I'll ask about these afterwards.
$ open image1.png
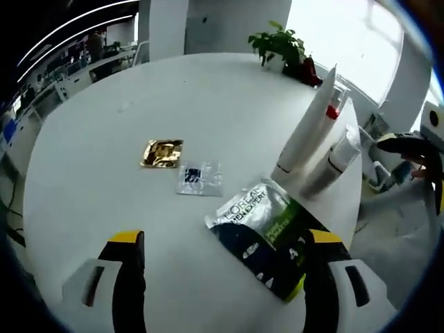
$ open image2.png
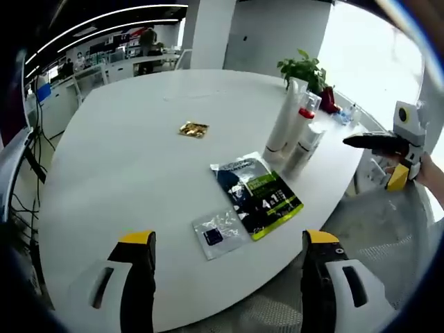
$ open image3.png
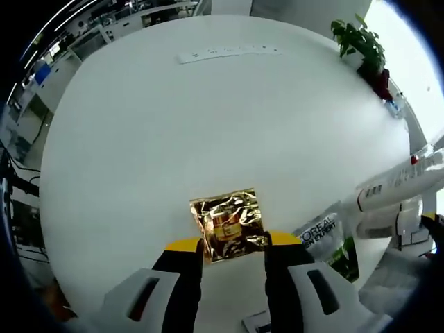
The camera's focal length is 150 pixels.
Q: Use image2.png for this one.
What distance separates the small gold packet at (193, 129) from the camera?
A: 36.2 centimeters from the camera.
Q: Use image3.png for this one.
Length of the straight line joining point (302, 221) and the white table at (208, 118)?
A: Roughly 18.2 centimeters.
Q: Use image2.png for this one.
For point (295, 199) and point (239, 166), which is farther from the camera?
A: I'd go with point (239, 166).
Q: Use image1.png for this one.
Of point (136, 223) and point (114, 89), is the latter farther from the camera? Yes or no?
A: yes
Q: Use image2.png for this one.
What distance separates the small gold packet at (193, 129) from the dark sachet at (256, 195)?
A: Around 22.8 centimeters.
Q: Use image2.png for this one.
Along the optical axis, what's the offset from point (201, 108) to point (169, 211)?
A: Close to -24.6 centimeters.
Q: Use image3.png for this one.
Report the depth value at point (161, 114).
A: Depth: 19.2 centimeters.
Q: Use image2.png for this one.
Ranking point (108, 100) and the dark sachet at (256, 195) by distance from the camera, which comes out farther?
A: Point (108, 100) is further away.
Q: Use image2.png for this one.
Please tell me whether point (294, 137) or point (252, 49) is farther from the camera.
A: I'd go with point (252, 49).
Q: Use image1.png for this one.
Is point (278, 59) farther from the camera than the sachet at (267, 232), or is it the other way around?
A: I'd go with point (278, 59).
